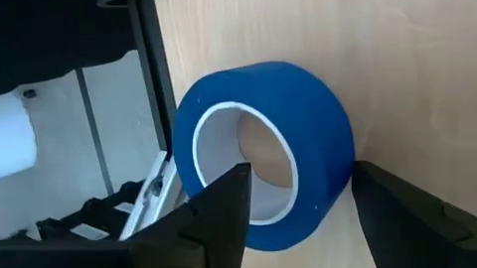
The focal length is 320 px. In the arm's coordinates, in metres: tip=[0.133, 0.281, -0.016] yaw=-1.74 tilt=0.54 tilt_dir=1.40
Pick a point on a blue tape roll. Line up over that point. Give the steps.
Blue tape roll: at (265, 153)
Where the gripper would land: (302, 174)
Offset right in the image ≈ -0.020 m
Offset up in the image ≈ 0.000 m
Image right, in the arm's axes = (cos(yaw), sin(yaw)) = (cos(-1.74), sin(-1.74)) = (-0.168, -0.986)
Image up, in the arm's axes = (-sin(yaw), cos(yaw)) = (0.986, -0.168)
Move = offset right × image right + offset up × image up = -0.020 × (-0.168, -0.986) + 0.000 × (0.986, -0.168) = (0.003, 0.020) m
Goal = tip + move = (0.133, 0.281) + (0.003, 0.020) = (0.136, 0.301) m
Length of the move = √(0.003² + 0.020²) = 0.02022 m
Already lined up (within 0.02 m)? 0.02022 ≥ 0.02, so no
